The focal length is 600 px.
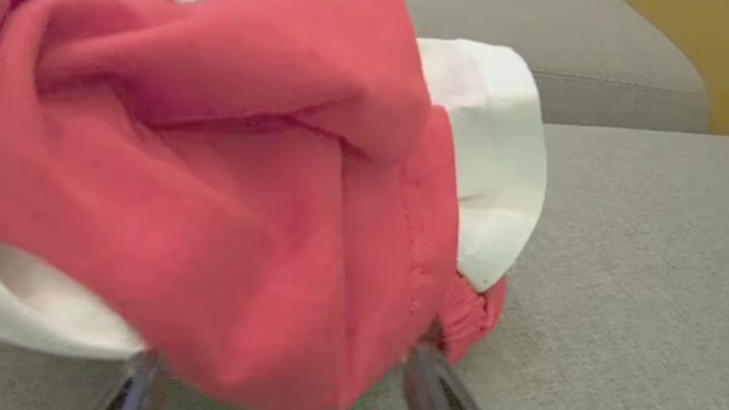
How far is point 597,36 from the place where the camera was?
72.9 centimetres

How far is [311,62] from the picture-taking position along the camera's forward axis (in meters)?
0.163

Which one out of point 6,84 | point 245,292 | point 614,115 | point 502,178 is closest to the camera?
point 6,84

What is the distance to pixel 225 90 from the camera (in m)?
0.163

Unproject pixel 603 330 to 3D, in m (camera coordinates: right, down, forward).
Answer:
(0.104, 0.056, 0.280)

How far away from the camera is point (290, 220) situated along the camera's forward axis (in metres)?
0.168

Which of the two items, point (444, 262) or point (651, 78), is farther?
point (651, 78)

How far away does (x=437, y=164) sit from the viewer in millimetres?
192

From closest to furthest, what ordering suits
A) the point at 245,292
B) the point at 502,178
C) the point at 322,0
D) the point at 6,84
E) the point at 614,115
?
the point at 6,84 → the point at 245,292 → the point at 322,0 → the point at 502,178 → the point at 614,115

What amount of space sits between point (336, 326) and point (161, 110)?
0.076 meters

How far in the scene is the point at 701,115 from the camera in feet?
2.532

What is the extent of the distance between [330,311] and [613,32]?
2.293ft

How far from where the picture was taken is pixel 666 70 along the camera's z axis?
751 millimetres

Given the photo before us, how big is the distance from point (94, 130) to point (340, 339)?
0.084 m

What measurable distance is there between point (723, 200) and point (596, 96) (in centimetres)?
26.7

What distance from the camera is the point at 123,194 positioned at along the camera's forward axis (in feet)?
0.469

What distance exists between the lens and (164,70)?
158mm

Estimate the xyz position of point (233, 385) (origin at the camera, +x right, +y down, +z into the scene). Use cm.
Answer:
(-3.4, 4.7, 15.1)

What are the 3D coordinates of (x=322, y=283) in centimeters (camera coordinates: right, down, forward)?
(-1.1, 2.1, 16.2)

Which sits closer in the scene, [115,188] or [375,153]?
[115,188]

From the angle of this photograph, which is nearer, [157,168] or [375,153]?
[157,168]

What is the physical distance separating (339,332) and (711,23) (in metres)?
0.813

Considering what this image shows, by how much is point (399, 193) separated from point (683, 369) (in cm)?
17.0
